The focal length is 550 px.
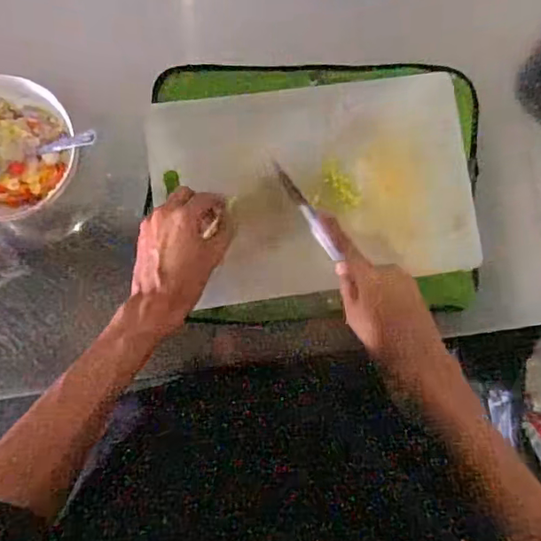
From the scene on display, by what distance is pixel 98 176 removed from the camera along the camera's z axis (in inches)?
35.45

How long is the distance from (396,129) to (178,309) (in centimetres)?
32.5

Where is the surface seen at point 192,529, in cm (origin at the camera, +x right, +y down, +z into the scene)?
(-6.6, 21.6, 46.9)

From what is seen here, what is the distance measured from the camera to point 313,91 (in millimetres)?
600

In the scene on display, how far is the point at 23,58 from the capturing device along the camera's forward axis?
0.81 metres

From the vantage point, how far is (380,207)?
0.61m

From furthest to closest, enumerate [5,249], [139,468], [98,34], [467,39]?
[98,34]
[467,39]
[5,249]
[139,468]

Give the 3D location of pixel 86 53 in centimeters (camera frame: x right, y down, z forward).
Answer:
(-29.0, -34.1, 85.5)

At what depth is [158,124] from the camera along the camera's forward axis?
1.895 ft

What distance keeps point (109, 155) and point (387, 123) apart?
500 mm

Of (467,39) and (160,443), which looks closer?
(160,443)

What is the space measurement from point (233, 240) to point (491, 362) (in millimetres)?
518

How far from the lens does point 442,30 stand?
747mm

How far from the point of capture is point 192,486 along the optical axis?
0.48 meters

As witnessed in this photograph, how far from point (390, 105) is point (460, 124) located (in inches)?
3.27

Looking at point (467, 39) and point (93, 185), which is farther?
point (93, 185)

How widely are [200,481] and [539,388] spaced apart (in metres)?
0.75

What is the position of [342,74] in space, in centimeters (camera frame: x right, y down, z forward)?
(8.5, -23.2, 63.7)

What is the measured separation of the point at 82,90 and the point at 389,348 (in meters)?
0.66

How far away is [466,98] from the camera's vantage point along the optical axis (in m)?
0.62

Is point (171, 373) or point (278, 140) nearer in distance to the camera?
point (171, 373)

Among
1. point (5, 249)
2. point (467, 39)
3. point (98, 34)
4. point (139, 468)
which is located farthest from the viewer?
point (98, 34)

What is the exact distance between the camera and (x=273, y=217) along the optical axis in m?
0.60
